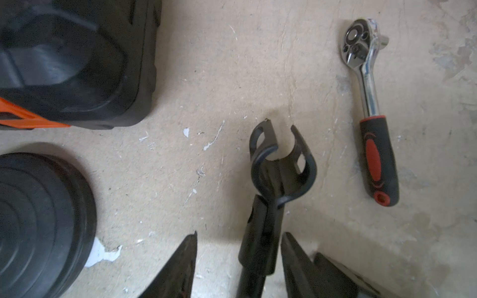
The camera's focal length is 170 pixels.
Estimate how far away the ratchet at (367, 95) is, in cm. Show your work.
Actual span ~ 14.6 cm
Endpoints: (362, 18), (375, 201)
Span in pixels = sqrt((375 - 362)**2 + (201 - 18)**2) = 183 px
Distance from the camera = focal length * actual span / span in pixels = 170 * 14.6 / 183 = 13.6 cm
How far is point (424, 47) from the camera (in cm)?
17.1
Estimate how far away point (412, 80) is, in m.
0.164
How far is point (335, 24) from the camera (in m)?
0.172
